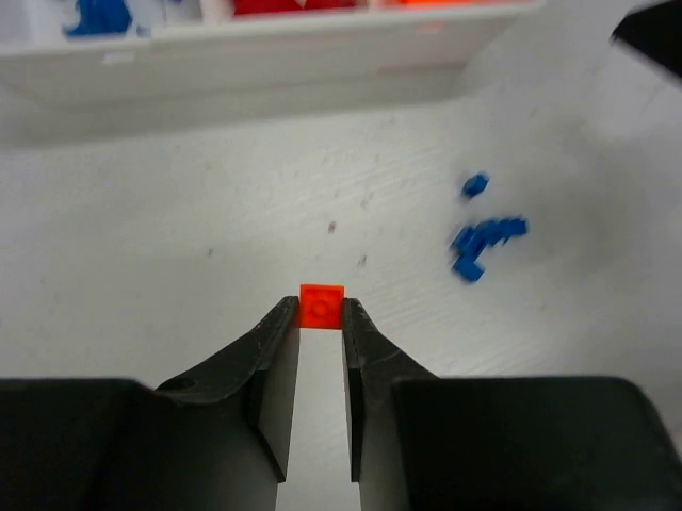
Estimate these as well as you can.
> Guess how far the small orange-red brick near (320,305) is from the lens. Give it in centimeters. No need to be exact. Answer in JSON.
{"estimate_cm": 15}
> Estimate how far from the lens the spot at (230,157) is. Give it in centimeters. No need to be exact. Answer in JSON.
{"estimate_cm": 24}
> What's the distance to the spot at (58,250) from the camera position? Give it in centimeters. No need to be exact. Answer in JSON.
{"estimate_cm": 22}
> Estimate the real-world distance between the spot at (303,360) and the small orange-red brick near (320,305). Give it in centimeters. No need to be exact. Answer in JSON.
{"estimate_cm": 9}
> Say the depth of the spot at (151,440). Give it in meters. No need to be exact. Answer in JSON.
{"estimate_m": 0.04}
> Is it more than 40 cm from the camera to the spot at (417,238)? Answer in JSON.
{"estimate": false}
